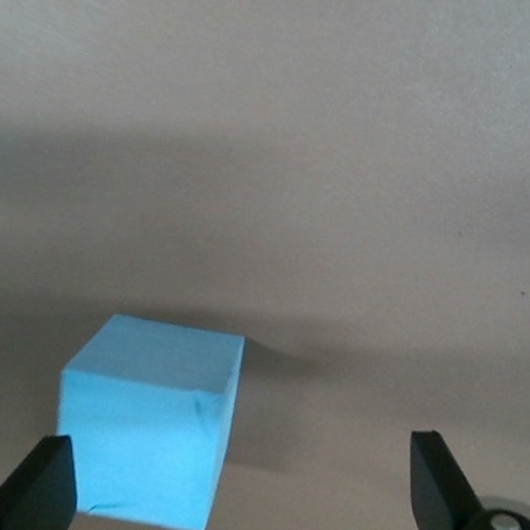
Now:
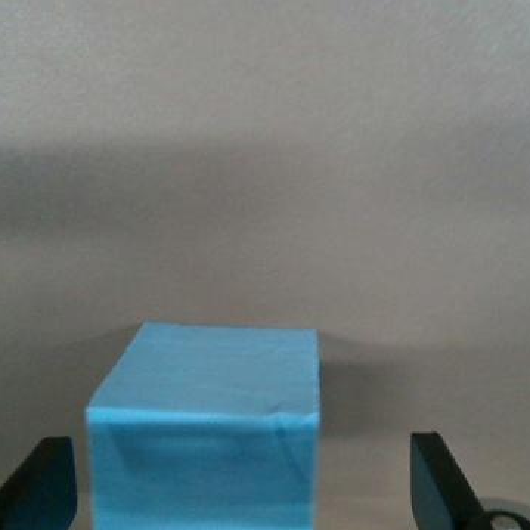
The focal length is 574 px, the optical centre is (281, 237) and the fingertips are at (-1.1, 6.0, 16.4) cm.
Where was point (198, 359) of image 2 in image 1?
[151, 344]
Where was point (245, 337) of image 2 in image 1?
[190, 333]
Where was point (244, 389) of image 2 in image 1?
[179, 368]
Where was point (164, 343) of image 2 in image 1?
[127, 331]
